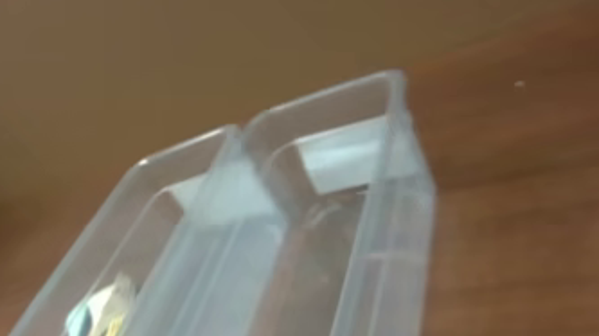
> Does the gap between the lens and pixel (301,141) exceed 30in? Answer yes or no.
no
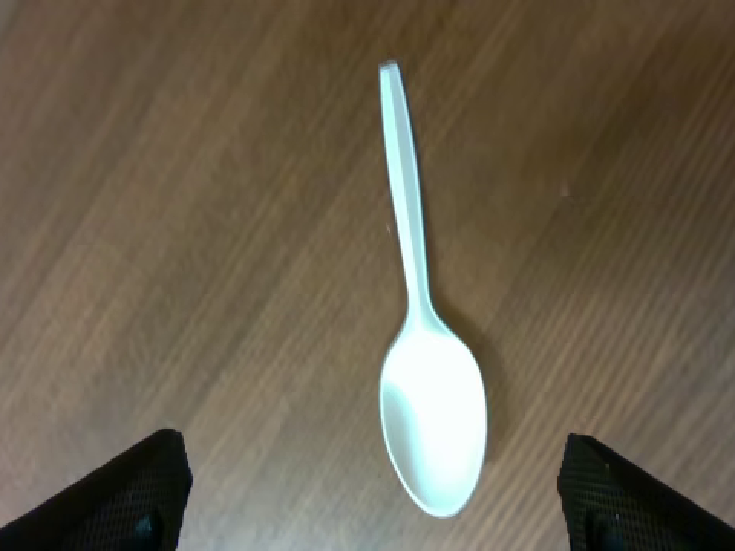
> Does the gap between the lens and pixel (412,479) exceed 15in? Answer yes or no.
no
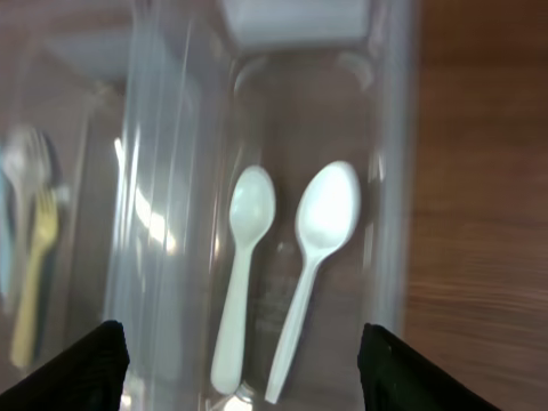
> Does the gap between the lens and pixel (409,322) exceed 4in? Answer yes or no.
yes
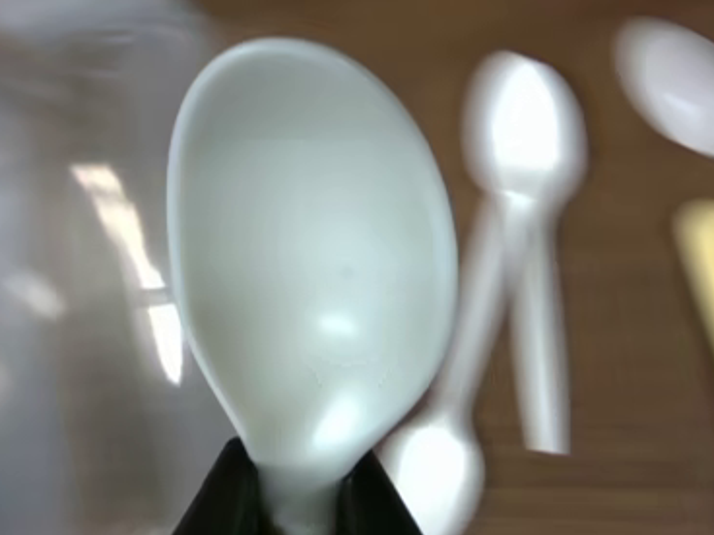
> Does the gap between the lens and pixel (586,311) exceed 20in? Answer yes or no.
no
